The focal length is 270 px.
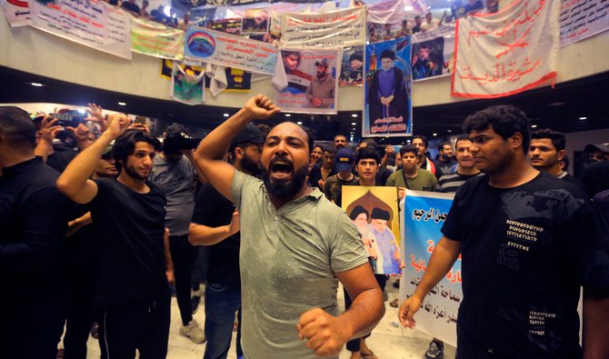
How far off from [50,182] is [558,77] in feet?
27.4

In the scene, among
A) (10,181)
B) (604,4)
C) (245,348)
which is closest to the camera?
(245,348)

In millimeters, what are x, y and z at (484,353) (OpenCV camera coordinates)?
(949, 913, 1415)

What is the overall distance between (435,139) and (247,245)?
674 inches

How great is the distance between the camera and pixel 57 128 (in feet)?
7.64

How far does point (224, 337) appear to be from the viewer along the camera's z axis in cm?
200

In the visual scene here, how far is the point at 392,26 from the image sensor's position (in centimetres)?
845

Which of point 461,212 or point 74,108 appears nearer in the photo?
point 461,212

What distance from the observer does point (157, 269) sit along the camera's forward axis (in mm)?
1875

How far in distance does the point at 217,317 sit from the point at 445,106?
28.3 feet

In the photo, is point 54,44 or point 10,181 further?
point 54,44

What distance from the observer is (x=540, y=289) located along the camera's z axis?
4.17 feet

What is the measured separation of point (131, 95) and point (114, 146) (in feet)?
25.3

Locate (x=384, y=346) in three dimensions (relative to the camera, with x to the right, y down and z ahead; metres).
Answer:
(0.87, 1.84, 2.96)

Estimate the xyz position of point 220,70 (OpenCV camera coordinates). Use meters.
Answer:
(-2.72, -3.53, 8.70)

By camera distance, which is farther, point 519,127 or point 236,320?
point 236,320

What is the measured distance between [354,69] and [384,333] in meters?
7.80

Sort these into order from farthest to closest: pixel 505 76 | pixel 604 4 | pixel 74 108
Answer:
pixel 74 108 > pixel 505 76 > pixel 604 4

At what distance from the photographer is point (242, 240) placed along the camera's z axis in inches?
51.1

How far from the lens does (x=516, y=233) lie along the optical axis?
4.42 feet

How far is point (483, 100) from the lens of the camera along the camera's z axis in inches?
296

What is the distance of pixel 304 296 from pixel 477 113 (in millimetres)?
1436

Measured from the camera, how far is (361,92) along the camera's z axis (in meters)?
9.24
